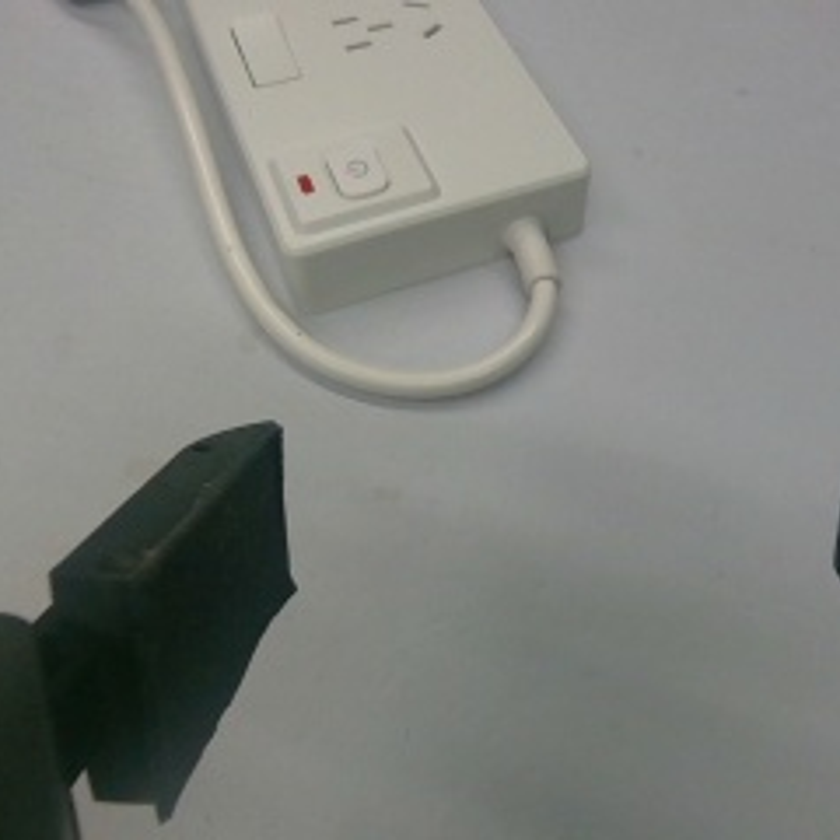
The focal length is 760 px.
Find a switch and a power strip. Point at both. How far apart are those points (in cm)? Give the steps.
Switch: pixel (362, 180), depth: about 19.6 cm
Power strip: pixel (404, 138), depth: about 20.6 cm
Difference in the image plane: about 1.7 cm
Depth difference = 20.6 - 19.6 = 1.0 cm
Distance = sqrt(difference in the image plane^2 + depth difference^2) = sqrt(1.7^2 + 1.0^2) = 2.0 cm
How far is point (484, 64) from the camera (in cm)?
22.5
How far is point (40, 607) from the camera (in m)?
0.167
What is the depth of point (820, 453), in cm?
19.6
